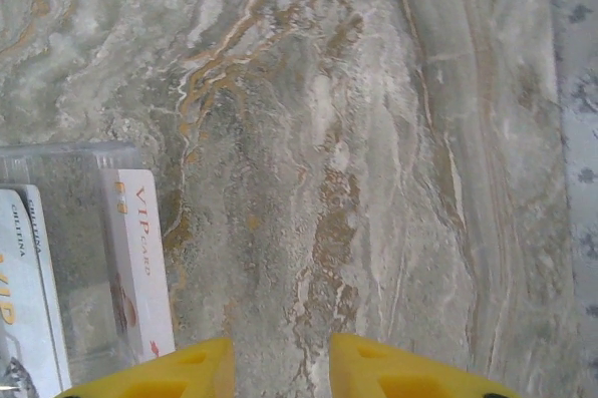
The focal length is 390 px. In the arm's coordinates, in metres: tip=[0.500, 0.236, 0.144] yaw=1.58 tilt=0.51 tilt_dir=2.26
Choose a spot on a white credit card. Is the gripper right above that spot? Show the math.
White credit card: pixel (1, 299)
Where the gripper would land: (186, 247)
Error right in the image ≈ -0.074 m
Error up in the image ≈ -0.002 m
Image right, in the arm's axes = (cos(yaw), sin(yaw)) = (cos(1.58), sin(1.58)) = (-0.009, 1.000)
Image up, in the arm's axes = (-sin(yaw), cos(yaw)) = (-1.000, -0.009)
Move = error right × image right + error up × image up = -0.074 × (-0.009, 1.000) + (-0.002) × (-1.000, -0.009) = (0.003, -0.074) m
Target = tip + move = (0.500, 0.236) + (0.003, -0.074) = (0.503, 0.162) m
Distance to move = √(0.003² + (-0.074)²) = 0.074 m
Lined up (within 0.02 m)? 0.074 ≥ 0.02, so no
